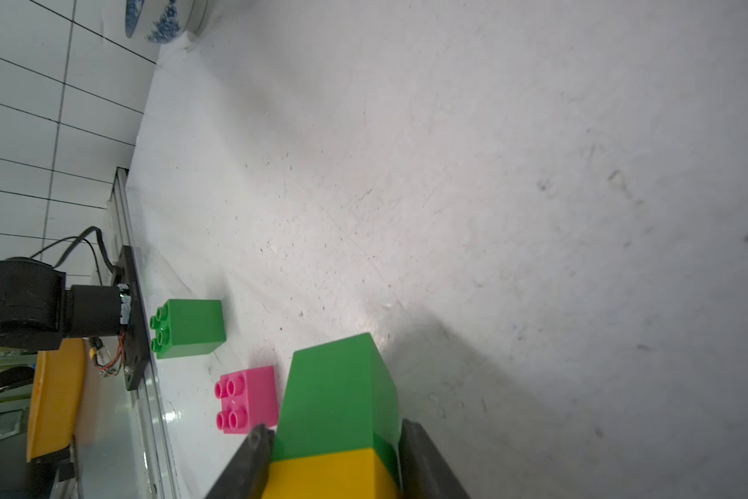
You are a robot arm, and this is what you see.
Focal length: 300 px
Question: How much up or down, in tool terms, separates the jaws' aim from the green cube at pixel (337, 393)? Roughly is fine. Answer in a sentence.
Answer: The TCP, moving up or down in the tool frame to center on the green cube at pixel (337, 393), needs to go 14 mm up.

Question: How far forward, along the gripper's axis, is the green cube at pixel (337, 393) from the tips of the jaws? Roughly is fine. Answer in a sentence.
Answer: Moving straight along its axis, the tool tip reaches the level of the green cube at pixel (337, 393) after 5 mm.

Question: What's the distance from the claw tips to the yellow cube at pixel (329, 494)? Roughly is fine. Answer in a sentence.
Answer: Distance from the claw tips to the yellow cube at pixel (329, 494) is estimated at 23 mm.

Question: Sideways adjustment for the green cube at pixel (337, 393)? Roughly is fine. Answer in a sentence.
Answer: The TCP must translate sideways to align with the green cube at pixel (337, 393), by 1 mm left.

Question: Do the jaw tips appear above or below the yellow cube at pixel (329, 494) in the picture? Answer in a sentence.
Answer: In the picture, the jaw tips are above the yellow cube at pixel (329, 494).

